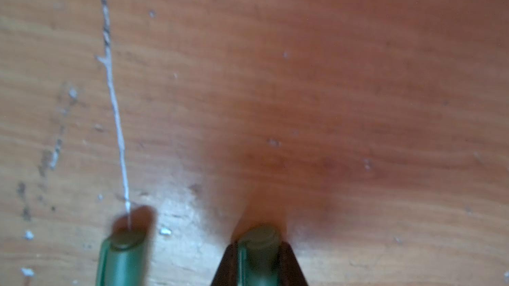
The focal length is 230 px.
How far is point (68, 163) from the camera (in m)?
0.085
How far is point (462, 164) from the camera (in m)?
0.089
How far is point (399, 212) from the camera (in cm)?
9.4
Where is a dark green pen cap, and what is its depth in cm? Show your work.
Location: (119, 277)
Edges: (96, 280), (140, 285)
Apparent size = √((140 − 96)² + (285 − 280)²) = 44 px
Real size ≈ 1.8 cm
Distance = focal length × real size ÷ apparent size = 230 × 1.8 ÷ 44 = 9.4 cm
